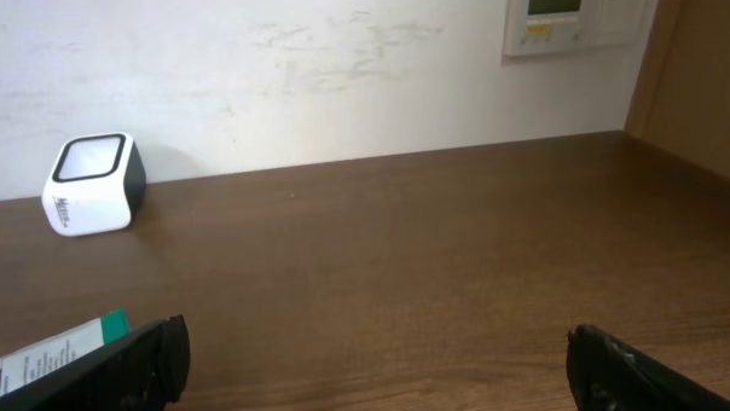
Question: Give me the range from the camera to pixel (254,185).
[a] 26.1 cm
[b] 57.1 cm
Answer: b

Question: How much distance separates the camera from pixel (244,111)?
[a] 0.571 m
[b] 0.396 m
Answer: a

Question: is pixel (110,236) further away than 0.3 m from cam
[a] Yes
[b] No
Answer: a

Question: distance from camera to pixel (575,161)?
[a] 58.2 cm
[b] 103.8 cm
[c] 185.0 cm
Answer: a

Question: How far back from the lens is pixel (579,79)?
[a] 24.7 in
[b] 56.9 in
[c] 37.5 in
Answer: a

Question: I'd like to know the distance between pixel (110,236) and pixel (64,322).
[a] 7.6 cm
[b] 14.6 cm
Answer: b

